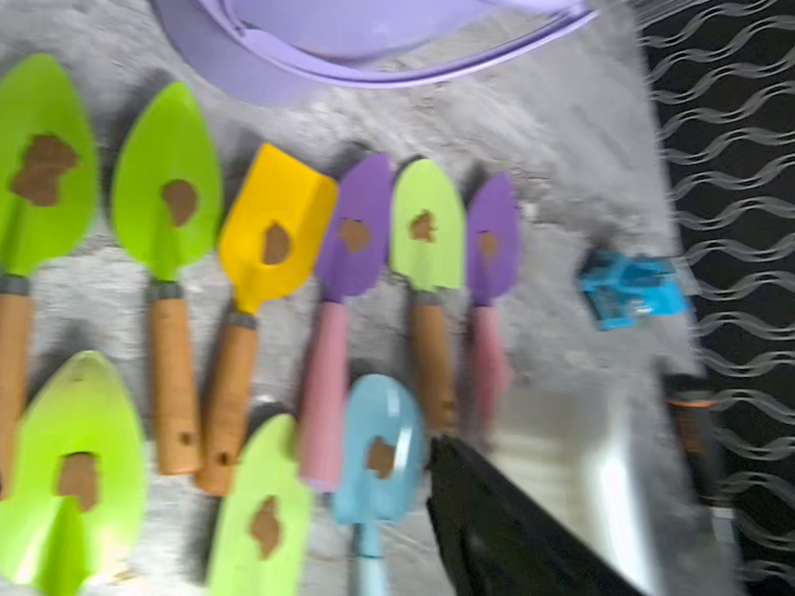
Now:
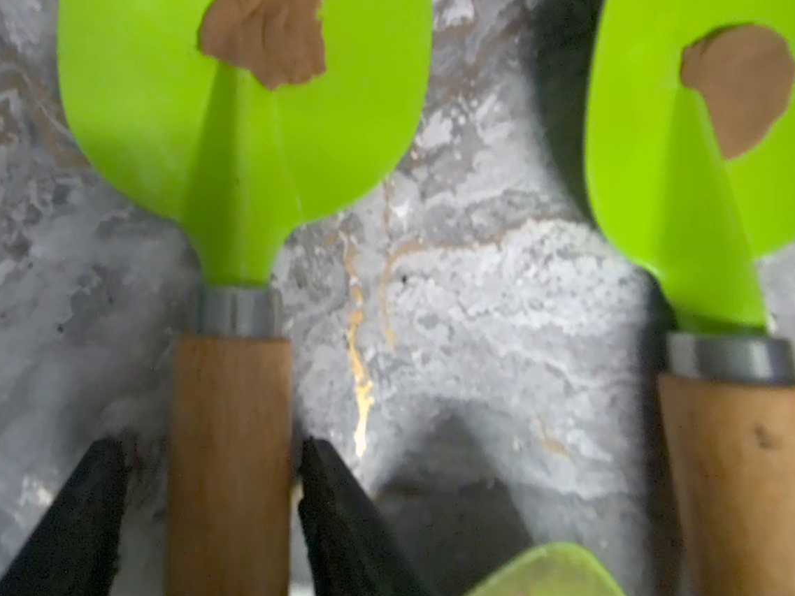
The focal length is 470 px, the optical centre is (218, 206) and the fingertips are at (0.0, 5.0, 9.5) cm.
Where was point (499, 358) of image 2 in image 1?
[89, 301]
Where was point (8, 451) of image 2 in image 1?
out of view
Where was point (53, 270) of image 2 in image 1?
out of view
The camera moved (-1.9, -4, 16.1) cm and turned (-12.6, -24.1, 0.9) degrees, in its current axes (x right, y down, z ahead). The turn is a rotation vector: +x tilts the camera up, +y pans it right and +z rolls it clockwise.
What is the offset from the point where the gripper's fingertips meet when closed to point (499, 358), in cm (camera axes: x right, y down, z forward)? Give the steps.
In image 1: (89, 301)
Lens distortion: small
Corrected for the turn = (89, 301) rotated by (12.6, 24.1, -0.9) degrees = (292, 194)
Shift in x = 292 - 499 = -207 px
Pixels from centre = 292 - 218 = 74 px
Depth = (focal length * move right - pixels from centre * move ahead) / shift = (470 * (-1.9) - 74 * 16.1) / (-207) = (-893 - 1191.4) / (-207) = -2084.4 / (-207) = 10.1 cm
Right of the camera = (x - centre x) * depth / focal length = (499 - 218) * 10.1 / 470 = 6.0 cm
Down from the camera = (y - centre y) * depth / focal length = (358 - 206) * 10.1 / 470 = 3.3 cm
From the fingertips = (right, down, depth) - fingertips = (6.0, 3.3, 10.1) - (0.0, 5.0, 9.5) = (6.0, -1.7, 0.6) cm
Would the fingertips close on that exact spot? no
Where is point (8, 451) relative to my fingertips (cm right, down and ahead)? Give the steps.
In image 1: out of view, so can't triangulate
Depth by eye ≈ 9.5 cm
Right of the camera ≈ -4.2 cm
Down from the camera ≈ 4.6 cm
From the fingertips = (right, down, depth) - fingertips = (-4.2, 4.6, 9.5) - (0.0, 5.0, 9.5) = (-4.2, -0.4, 0.0) cm
Would the fingertips close on that exact spot? maybe
